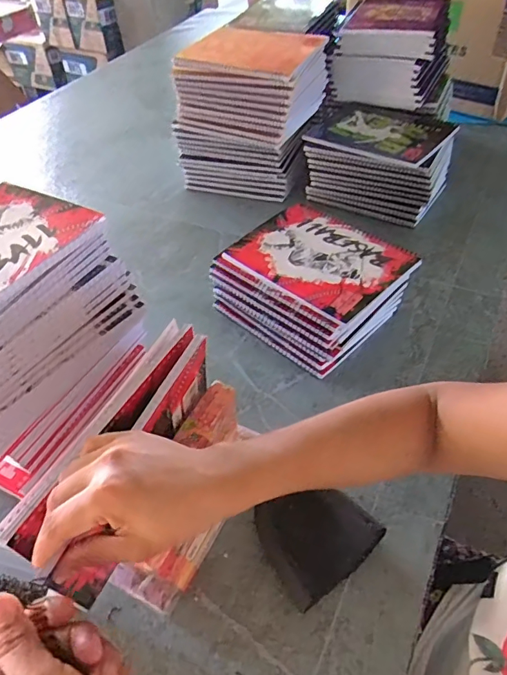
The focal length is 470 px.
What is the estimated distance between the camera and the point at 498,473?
363mm

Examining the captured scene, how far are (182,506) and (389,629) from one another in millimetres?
247

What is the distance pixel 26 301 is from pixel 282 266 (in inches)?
11.79

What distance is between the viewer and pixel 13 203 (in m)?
0.435

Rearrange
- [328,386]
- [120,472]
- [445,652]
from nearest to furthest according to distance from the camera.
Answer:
[120,472], [445,652], [328,386]

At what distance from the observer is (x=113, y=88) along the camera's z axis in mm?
1245

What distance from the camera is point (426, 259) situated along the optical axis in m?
0.721

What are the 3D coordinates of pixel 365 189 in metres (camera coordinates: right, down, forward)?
(0.186, -0.248, 0.782)

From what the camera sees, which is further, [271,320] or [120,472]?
[271,320]

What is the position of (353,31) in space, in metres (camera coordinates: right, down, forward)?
(0.165, -0.504, 0.772)

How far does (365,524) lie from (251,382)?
0.218 meters

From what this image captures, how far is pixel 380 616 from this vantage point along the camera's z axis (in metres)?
0.401

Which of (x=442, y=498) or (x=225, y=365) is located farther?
(x=225, y=365)

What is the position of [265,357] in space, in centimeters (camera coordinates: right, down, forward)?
(1.5, 2.6, 59.7)

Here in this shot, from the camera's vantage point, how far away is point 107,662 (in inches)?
9.81

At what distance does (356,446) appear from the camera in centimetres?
34.5

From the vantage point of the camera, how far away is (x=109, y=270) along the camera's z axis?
1.400 ft

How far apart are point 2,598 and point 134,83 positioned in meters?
1.298

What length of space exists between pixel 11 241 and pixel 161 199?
0.527 metres

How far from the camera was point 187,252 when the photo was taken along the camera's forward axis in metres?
0.749

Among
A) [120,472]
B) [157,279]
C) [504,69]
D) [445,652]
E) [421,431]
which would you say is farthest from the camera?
[504,69]

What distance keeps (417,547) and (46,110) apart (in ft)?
4.116
